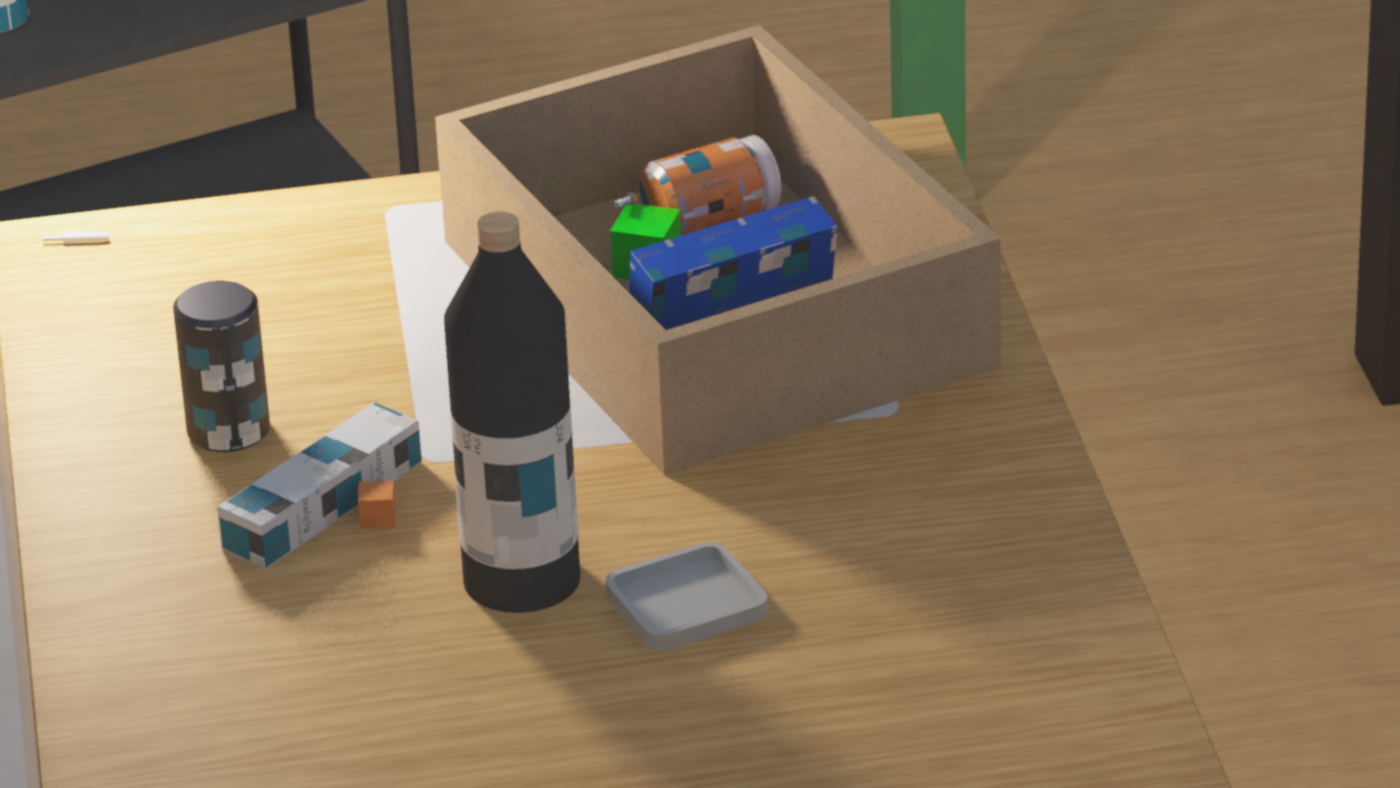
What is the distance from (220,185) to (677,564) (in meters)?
1.847

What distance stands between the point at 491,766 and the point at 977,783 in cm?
34.4

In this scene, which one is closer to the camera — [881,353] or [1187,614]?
[881,353]

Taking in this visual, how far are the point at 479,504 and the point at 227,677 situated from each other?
22.2 cm

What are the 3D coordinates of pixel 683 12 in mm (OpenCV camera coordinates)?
(-21, -497, 6320)

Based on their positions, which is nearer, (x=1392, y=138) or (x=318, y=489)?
(x=318, y=489)

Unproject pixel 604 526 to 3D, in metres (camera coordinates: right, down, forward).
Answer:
(-0.072, 0.100, 3.679)

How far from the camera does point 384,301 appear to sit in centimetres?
396.0

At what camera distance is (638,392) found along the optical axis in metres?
3.733

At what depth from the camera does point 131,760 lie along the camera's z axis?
3.455 meters

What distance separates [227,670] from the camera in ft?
11.619

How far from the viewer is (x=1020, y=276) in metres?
5.748

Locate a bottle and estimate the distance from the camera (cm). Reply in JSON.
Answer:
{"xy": [511, 428], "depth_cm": 349.9}

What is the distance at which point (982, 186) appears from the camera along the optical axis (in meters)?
5.924

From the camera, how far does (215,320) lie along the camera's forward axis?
3.715 m

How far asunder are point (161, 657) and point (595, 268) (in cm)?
47.4

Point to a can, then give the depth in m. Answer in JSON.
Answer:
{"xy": [221, 365], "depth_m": 3.734}

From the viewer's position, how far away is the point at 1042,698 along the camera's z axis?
347.9 cm

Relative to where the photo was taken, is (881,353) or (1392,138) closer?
(881,353)
